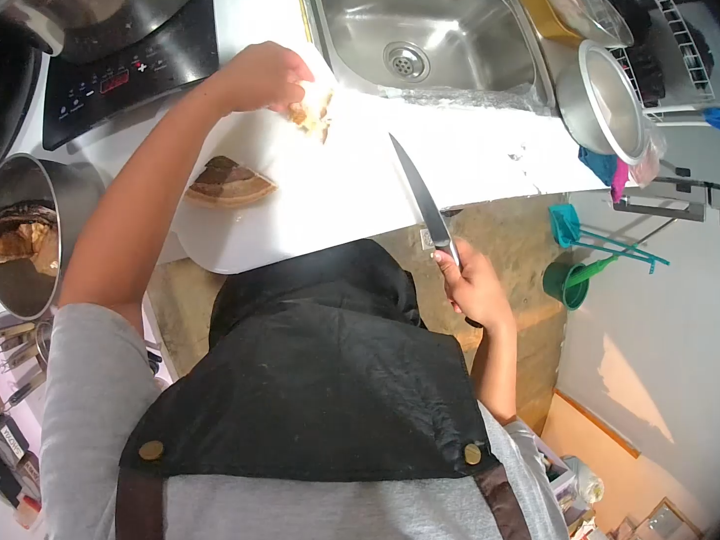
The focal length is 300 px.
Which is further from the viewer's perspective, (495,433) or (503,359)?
(503,359)

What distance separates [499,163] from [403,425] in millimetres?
408

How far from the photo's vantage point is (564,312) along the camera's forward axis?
1.609m

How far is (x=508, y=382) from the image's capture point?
0.321 metres

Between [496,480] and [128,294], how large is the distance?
31.0 cm

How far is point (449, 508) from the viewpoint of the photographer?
13.6 cm

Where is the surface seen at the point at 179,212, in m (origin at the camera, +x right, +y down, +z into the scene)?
(-0.222, -0.073, 0.323)

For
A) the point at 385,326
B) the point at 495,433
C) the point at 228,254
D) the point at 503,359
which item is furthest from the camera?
the point at 228,254

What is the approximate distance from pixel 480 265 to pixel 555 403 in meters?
2.180

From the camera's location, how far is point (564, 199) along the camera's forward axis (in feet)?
4.600

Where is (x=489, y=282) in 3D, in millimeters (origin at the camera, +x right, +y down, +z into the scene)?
(150, 15, 327)

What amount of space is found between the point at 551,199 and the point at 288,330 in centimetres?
169.7

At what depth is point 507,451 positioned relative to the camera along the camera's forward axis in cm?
18.4

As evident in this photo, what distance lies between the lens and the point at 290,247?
37.1cm

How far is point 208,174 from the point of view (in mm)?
276

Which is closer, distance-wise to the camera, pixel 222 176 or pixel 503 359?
pixel 222 176

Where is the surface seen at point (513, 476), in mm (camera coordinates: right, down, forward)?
(118, 149, 162)

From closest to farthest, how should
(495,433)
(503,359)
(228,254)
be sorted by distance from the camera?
(495,433)
(503,359)
(228,254)

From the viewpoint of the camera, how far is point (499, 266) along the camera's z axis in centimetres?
156.4

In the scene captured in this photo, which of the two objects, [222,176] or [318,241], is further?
[318,241]

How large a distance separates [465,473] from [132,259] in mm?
282

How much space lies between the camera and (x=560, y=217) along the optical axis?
1.420m

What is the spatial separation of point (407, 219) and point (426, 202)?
52mm
